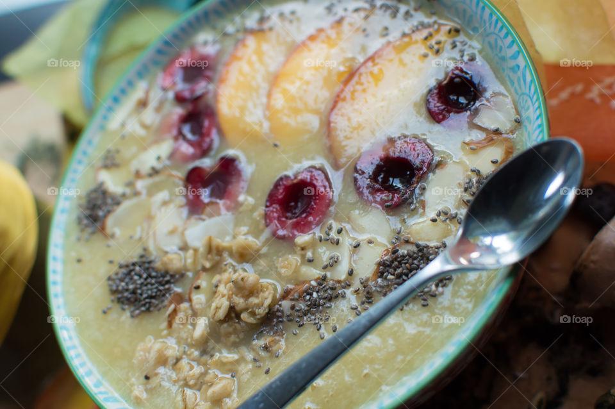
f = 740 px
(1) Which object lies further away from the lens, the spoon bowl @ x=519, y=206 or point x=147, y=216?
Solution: point x=147, y=216
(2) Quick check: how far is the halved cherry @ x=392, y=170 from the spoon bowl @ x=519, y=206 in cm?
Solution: 3.9 centimetres
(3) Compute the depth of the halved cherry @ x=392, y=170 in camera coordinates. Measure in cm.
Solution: 20.6 centimetres
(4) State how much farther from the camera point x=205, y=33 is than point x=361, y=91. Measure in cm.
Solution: 4.9 centimetres
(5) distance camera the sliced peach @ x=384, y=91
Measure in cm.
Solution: 21.0 centimetres
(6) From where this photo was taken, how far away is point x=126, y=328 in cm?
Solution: 22.3 centimetres
